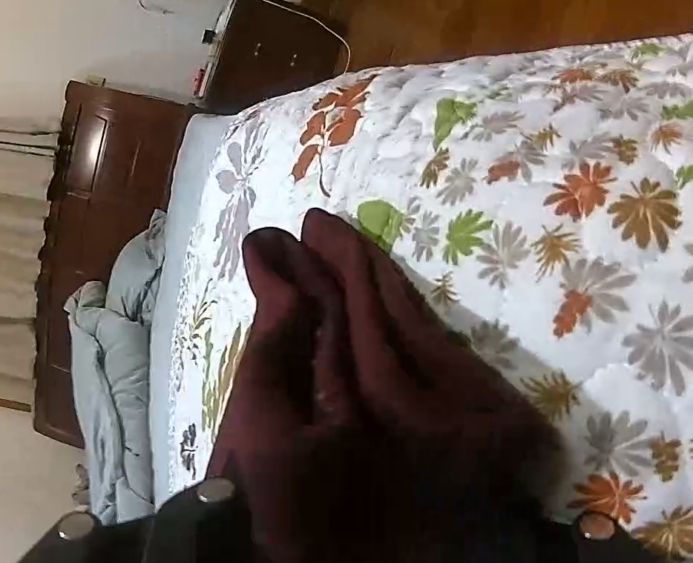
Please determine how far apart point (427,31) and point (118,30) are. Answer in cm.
about 140.8 cm
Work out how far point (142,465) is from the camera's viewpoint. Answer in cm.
about 121.9 cm
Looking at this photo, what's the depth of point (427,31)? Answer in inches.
about 44.2 in
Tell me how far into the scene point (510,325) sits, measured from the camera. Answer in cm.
about 8.8 cm
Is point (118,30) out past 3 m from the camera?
no
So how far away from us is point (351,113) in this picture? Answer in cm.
about 19.9 cm
